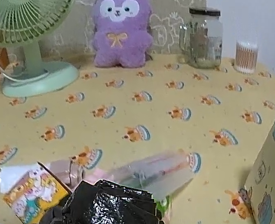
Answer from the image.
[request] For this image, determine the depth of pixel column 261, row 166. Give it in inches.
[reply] 7.8 in.
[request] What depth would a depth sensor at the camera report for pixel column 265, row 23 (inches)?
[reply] 25.0 in.
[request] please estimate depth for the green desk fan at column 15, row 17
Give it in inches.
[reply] 14.3 in.
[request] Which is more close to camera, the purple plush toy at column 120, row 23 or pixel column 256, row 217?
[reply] Pixel column 256, row 217.
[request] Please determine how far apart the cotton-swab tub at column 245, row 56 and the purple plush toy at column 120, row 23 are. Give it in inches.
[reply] 11.7 in.
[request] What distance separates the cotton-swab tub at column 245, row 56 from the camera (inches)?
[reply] 22.0 in.
